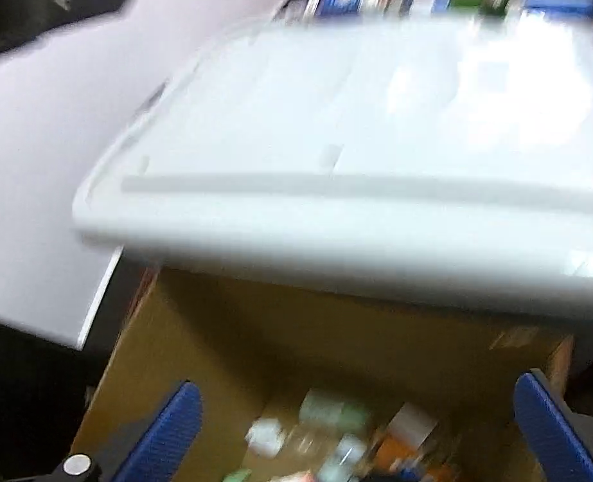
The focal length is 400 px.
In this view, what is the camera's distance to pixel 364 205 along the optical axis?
0.274 meters

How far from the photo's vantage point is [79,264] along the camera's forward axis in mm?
710

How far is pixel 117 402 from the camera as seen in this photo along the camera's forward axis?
0.333 metres

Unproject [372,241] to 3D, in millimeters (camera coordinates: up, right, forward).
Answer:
(0, 49, 250)

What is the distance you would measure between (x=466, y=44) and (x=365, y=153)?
8.40 inches

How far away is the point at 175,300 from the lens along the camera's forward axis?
0.392 m

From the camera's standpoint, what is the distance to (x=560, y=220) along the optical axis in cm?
21.1

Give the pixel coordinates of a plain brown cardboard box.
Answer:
(201, 378)

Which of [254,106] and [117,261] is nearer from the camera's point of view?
[254,106]

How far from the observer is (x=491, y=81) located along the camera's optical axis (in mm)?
322

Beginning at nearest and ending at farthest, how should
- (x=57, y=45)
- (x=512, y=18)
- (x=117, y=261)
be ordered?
1. (x=512, y=18)
2. (x=57, y=45)
3. (x=117, y=261)

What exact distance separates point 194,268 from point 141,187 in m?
0.137

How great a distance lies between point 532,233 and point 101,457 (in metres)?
0.243

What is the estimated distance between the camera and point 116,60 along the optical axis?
76.4 centimetres

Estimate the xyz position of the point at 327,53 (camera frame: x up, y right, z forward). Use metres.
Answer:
(0.232, 0.032, 0.450)

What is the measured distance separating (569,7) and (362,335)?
469mm

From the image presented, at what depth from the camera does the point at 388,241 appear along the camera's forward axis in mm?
246
